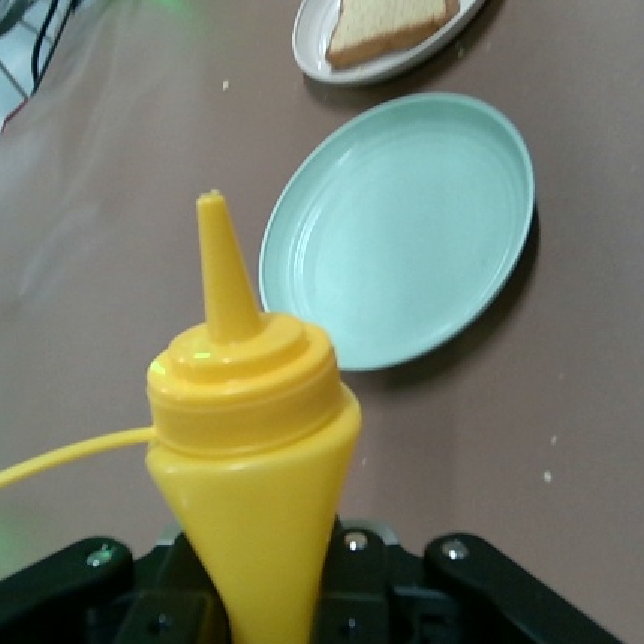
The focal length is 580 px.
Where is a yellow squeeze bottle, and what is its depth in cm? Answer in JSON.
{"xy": [256, 420], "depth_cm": 10.3}
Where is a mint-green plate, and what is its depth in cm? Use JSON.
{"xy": [397, 231], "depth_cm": 39.2}
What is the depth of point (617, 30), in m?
0.36
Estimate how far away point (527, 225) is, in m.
0.31
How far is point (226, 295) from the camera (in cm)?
10.9
